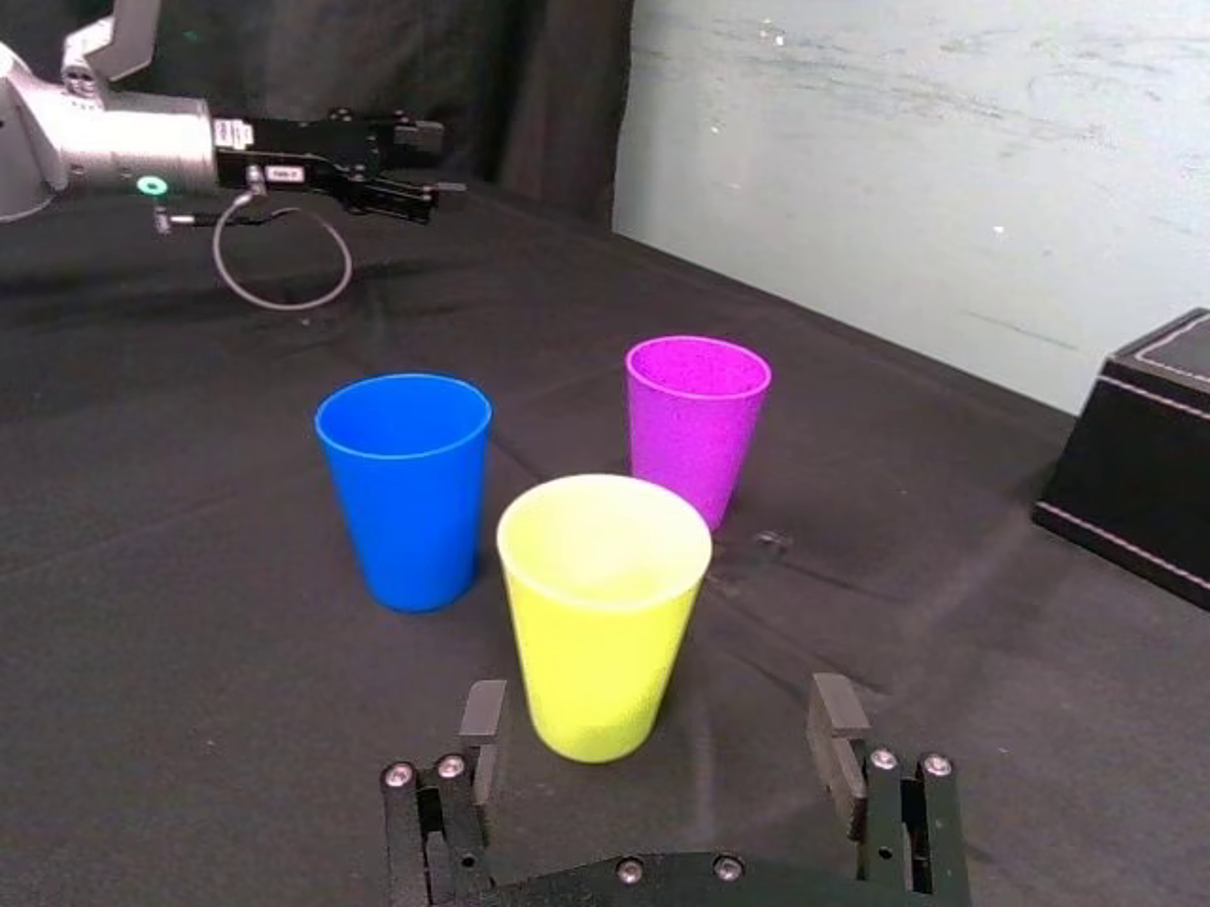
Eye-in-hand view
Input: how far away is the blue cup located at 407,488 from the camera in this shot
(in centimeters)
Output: Close to 26.0 centimeters.
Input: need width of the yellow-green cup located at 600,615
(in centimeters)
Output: It measures about 5.6 centimeters.
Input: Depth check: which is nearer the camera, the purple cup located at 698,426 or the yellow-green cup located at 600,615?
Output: That's the yellow-green cup.
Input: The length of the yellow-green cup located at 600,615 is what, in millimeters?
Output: It measures roughly 93 millimeters.
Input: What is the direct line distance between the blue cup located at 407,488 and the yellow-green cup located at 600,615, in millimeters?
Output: Estimated: 97 millimeters.
